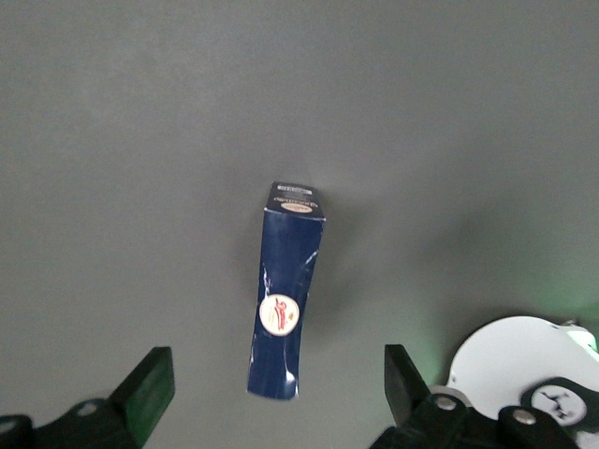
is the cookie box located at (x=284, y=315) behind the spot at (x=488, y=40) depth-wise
Nope
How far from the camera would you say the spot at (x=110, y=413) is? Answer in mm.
Approximately 104 mm
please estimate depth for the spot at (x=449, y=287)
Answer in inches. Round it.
Approximately 16 in
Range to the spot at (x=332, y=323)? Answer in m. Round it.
Approximately 0.41 m
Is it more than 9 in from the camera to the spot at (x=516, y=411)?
Nope
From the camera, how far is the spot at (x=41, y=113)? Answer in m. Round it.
Approximately 0.34 m
